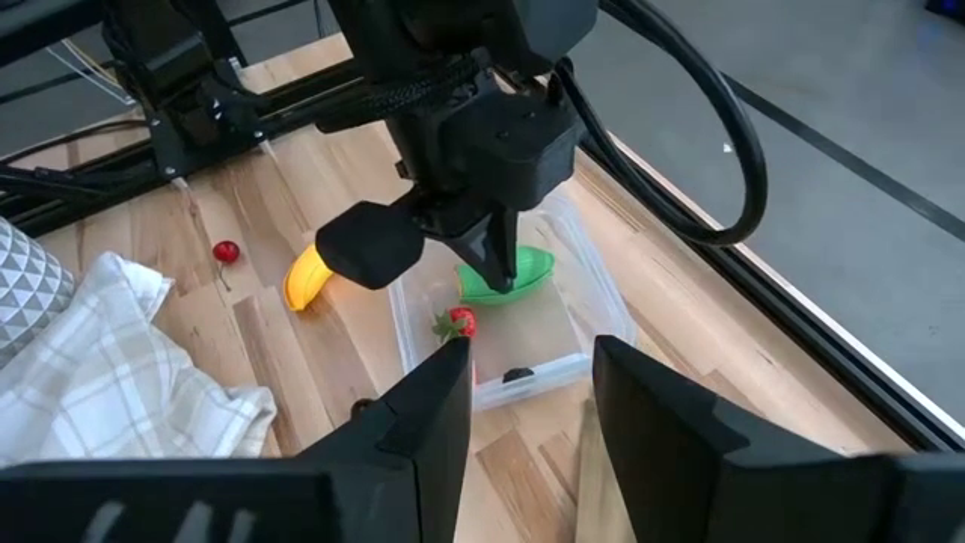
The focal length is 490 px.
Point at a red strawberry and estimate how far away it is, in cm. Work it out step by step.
Pixel: (457, 322)
Opposite edges: (432, 327), (476, 320)
Span in the image = sqrt((476 - 432)^2 + (327 - 320)^2) = 45 px
Actual span: about 4.0 cm
Depth = focal length * actual span / span in the image = 490 * 4.0 / 45 = 43.6 cm
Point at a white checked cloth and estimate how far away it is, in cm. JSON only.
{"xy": [109, 397], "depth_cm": 35.5}
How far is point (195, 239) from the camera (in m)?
0.525
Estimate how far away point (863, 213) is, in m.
1.552
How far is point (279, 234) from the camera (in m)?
0.521
